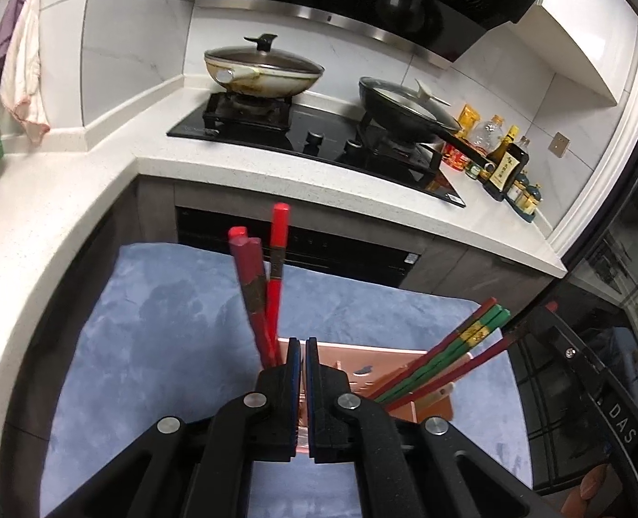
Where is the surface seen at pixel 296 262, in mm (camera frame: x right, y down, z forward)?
(-55, 9, 689)

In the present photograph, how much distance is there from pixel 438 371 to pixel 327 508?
19.6 centimetres

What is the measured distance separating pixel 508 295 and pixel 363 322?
756mm

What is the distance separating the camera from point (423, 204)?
608 millimetres

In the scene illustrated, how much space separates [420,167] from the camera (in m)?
0.738

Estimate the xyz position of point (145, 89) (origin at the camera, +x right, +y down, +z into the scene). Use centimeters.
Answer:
(-48.1, -49.3, 57.6)

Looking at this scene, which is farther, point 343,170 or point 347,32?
point 347,32

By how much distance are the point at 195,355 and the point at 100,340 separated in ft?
0.421

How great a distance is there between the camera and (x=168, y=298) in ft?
1.080

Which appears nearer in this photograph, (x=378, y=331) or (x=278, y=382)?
(x=278, y=382)

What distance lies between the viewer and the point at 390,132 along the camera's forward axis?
0.732 metres

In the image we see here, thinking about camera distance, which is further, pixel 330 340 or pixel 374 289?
pixel 374 289

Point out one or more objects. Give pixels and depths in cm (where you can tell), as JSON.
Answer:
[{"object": "blue cloth", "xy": [157, 341], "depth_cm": 28.7}, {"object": "pink holder", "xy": [348, 364]}]

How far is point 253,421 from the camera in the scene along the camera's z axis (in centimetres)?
7.1

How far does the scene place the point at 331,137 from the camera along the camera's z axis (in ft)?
2.372

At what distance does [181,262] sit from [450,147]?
37.67 inches

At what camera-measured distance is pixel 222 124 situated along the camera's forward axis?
1.958 ft

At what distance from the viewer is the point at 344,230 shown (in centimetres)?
61.7
